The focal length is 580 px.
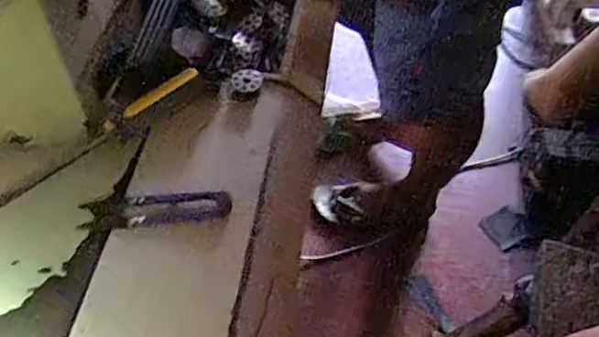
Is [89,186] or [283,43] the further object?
[283,43]

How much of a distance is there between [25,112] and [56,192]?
0.064 metres

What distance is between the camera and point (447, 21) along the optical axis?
0.763m

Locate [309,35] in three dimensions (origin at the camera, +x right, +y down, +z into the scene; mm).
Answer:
(9, -126, 548)

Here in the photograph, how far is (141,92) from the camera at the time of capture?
1.495ft

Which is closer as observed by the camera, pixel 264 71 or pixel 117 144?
pixel 117 144

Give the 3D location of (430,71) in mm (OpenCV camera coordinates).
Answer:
(202, -149, 895)

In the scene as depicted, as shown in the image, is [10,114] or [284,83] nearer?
[10,114]

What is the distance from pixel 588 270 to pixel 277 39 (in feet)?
1.809

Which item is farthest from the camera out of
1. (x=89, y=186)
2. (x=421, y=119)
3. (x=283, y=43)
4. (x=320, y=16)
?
(x=421, y=119)

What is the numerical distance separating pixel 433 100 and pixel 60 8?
2.274ft

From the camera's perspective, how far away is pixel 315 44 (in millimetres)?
548

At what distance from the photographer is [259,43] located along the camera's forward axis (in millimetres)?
513

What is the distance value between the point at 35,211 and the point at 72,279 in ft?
0.205

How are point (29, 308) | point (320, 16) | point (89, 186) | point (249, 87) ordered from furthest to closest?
1. point (320, 16)
2. point (249, 87)
3. point (89, 186)
4. point (29, 308)

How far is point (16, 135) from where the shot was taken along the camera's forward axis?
424 mm

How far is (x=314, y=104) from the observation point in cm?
51.1

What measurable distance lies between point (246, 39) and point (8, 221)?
0.244 meters

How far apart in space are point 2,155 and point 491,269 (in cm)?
117.9

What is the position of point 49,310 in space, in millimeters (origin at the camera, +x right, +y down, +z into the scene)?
(-154, 88, 359)

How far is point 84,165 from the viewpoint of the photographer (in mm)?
418

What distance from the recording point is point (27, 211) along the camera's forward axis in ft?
1.310

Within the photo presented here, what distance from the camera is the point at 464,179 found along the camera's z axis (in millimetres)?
1335
